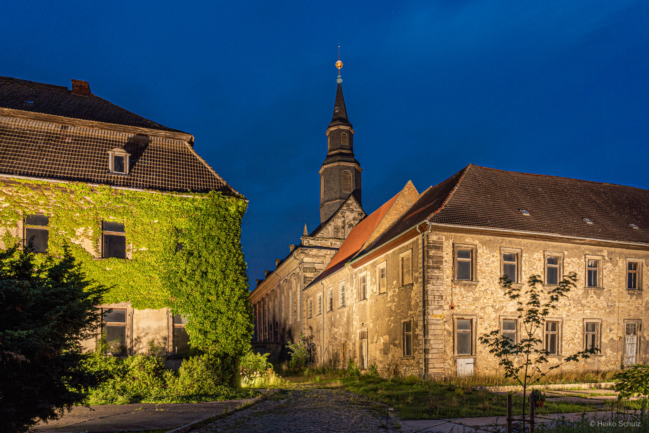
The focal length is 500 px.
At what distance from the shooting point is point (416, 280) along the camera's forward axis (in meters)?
19.3

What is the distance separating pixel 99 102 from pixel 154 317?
10206 millimetres

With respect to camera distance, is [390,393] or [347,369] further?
[347,369]

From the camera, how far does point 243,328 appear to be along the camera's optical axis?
1806 cm

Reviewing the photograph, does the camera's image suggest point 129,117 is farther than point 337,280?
No

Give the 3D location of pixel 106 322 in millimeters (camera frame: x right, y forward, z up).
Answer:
(-7529, 17156, -3658)

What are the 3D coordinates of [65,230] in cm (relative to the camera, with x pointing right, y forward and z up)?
(-898, 1723, -48)

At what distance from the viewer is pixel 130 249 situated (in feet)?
58.3

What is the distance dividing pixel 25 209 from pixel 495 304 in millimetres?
17393

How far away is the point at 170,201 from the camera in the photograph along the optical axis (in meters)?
18.4

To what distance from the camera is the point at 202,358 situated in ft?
54.7

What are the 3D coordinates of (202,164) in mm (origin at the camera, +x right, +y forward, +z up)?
(-5027, 20484, 2122)

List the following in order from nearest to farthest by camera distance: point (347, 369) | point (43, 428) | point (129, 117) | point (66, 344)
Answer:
point (66, 344) → point (43, 428) → point (129, 117) → point (347, 369)

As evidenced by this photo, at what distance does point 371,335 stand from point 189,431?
48.4 ft

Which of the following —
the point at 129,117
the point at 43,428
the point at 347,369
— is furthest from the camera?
the point at 347,369

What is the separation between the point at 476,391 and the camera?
1471 centimetres

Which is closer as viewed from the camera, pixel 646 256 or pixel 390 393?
pixel 390 393

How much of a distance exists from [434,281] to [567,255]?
6.33 m

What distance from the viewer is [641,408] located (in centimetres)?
866

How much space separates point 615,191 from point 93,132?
2496 cm

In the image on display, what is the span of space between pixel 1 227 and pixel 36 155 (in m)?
2.84

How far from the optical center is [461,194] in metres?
21.1

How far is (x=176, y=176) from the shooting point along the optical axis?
63.8ft
